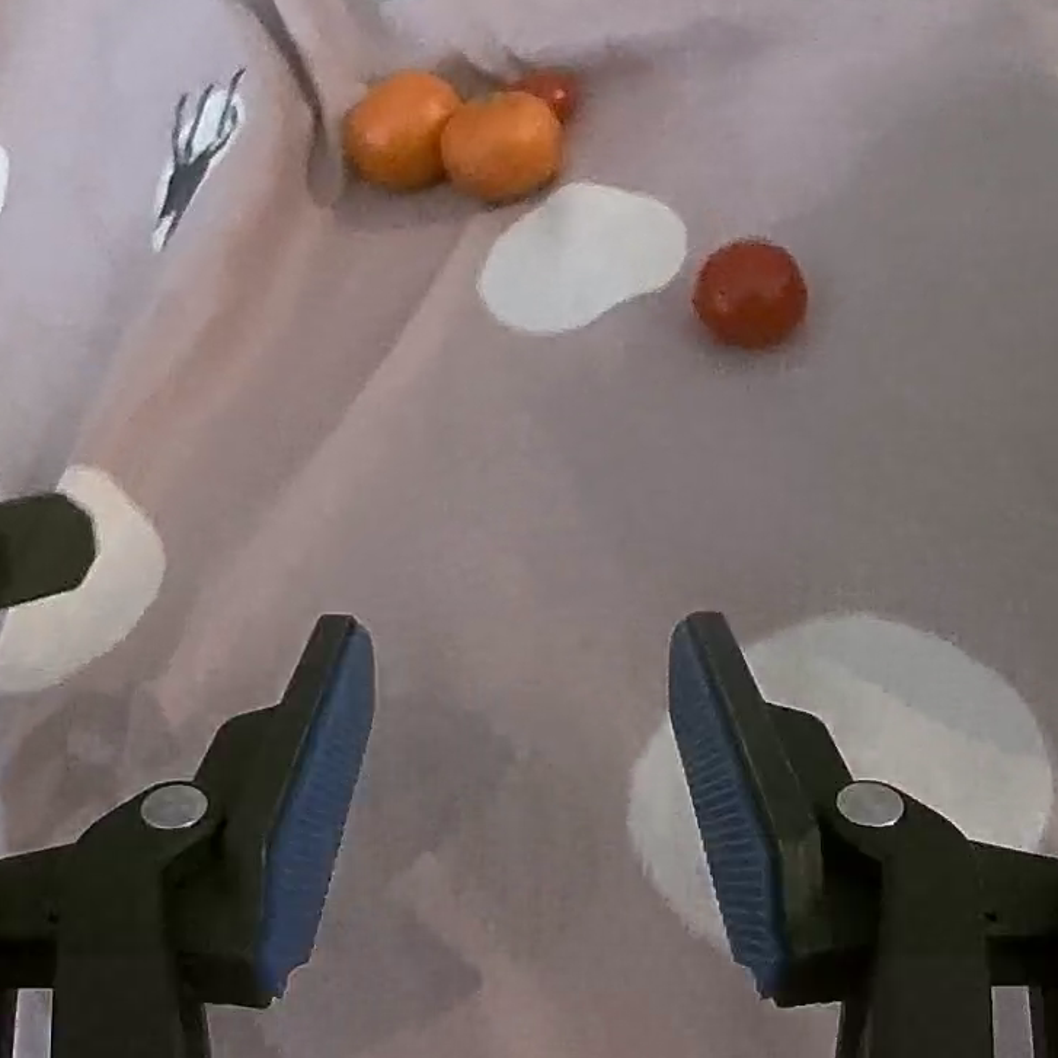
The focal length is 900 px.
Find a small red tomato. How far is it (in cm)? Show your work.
Pixel: (747, 291)
Opposite edges: (693, 295), (806, 295)
Span in the image = 806 - 693 = 113 px
Actual span ≈ 2.9 cm
Distance from the camera = focal length · actual span / span in the image = 900 · 2.9 / 113 = 23.1 cm
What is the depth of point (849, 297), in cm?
22.9
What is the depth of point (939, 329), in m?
0.205
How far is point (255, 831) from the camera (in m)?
0.073
